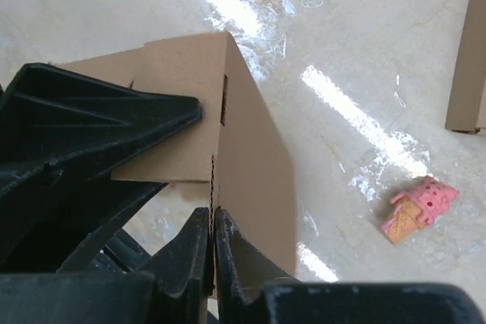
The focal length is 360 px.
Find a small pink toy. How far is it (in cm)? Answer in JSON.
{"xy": [419, 205], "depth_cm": 32.0}
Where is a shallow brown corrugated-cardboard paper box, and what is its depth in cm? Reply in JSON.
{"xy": [233, 152], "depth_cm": 18.7}
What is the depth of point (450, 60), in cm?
32.8
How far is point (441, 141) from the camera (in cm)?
33.9
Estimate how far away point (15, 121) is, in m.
0.138
